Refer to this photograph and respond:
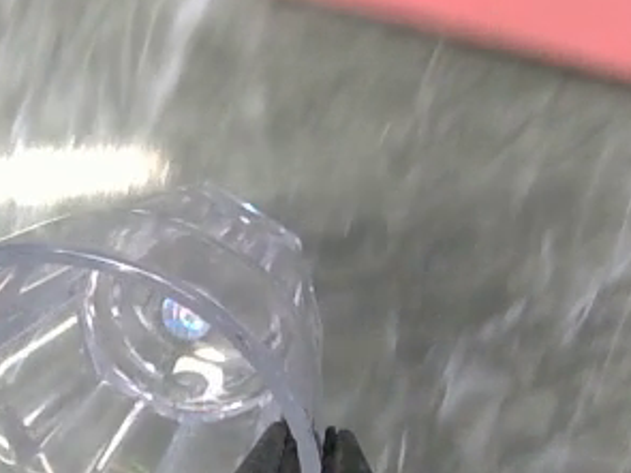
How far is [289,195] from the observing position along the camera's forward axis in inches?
10.49

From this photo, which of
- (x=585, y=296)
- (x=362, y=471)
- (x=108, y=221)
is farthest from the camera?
(x=585, y=296)

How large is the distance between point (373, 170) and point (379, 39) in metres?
0.040

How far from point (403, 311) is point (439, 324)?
1.3 centimetres

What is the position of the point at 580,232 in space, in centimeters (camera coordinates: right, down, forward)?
(8.8, -0.1, 27.6)

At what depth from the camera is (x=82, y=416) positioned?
23.6 centimetres

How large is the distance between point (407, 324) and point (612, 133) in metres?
0.092

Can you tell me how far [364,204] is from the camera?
0.882 feet

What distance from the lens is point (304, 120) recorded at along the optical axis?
10.49 inches

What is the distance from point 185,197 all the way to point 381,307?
0.071 m

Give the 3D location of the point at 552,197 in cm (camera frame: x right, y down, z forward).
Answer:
(7.8, -1.2, 27.5)

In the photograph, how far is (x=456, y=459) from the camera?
27.4 cm

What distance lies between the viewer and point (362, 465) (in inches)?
4.64

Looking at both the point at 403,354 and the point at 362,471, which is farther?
the point at 403,354

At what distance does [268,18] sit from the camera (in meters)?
0.265

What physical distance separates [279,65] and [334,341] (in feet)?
0.286

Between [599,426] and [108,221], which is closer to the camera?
[108,221]

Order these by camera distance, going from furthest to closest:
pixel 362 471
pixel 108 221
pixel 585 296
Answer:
pixel 585 296, pixel 108 221, pixel 362 471

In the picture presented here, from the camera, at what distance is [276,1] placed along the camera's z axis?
265 mm

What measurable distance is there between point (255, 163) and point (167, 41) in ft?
0.144

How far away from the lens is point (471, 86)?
0.890ft

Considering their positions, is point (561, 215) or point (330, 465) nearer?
point (330, 465)

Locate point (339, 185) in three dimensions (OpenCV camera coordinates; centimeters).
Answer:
(0.8, -1.6, 26.8)
